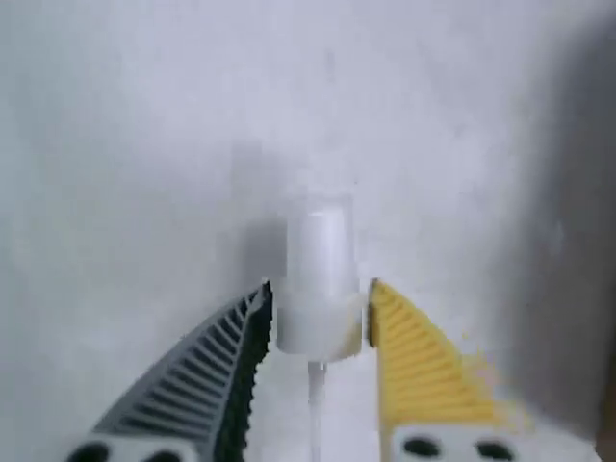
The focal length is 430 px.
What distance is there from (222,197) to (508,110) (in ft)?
0.307

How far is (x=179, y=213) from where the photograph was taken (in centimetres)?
14.2

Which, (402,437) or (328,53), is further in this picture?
(328,53)

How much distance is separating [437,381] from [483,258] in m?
0.060

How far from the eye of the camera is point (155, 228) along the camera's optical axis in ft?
0.469

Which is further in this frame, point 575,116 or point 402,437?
point 575,116

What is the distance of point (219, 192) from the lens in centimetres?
14.1

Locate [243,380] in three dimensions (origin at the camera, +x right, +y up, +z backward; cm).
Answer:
(-1.5, -3.3, -9.7)

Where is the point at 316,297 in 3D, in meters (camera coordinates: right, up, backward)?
(0.002, -0.017, -0.114)

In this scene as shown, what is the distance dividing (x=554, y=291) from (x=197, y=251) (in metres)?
0.116

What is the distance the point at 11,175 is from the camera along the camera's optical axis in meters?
0.143

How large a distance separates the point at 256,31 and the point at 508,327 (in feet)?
0.406

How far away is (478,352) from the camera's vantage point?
143 millimetres

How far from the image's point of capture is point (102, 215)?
14.3cm

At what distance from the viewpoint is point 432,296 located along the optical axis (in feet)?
0.464

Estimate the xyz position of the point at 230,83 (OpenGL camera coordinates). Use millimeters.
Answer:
(-25, 47, -137)

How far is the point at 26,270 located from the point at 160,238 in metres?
0.047

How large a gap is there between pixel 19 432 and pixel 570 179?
203 millimetres

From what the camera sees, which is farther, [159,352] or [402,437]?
[159,352]

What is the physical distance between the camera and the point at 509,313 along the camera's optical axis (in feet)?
0.462

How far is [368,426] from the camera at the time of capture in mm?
147
